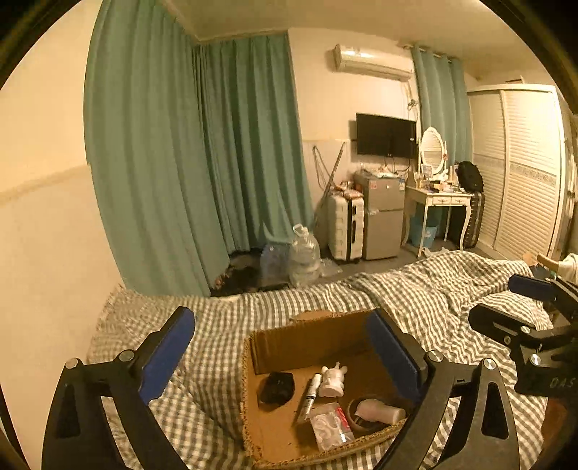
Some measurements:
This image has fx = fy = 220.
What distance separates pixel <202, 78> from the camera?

162.3 centimeters

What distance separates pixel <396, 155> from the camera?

199.0 centimeters

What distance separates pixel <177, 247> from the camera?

132.0 centimeters

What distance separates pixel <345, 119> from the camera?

191.6 centimeters

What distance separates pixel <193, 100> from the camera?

154.2 centimeters

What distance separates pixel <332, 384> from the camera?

36.0 centimeters

